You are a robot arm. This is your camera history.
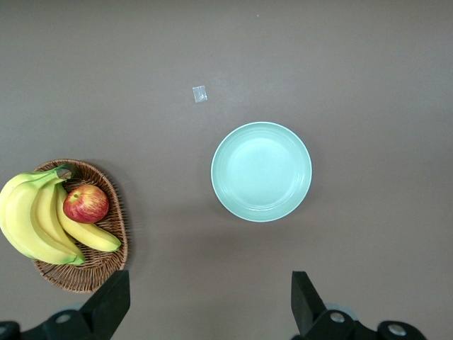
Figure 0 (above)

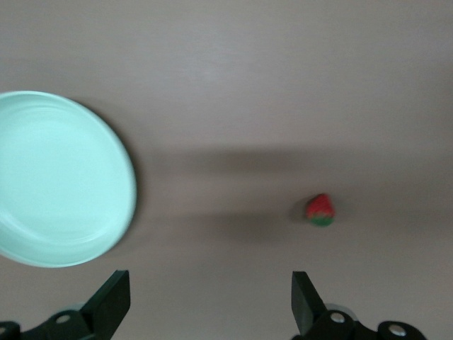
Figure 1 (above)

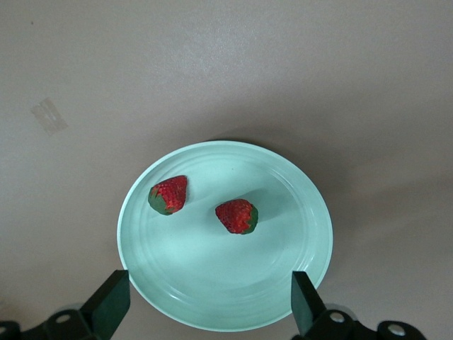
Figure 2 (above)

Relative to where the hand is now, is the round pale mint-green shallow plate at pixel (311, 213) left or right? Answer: right
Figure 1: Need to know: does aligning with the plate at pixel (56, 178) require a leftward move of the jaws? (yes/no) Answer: yes
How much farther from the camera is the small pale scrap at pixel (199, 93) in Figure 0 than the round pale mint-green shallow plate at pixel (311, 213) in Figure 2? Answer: 0.294 m
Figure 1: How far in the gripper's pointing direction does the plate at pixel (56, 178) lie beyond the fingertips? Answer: 0.158 m
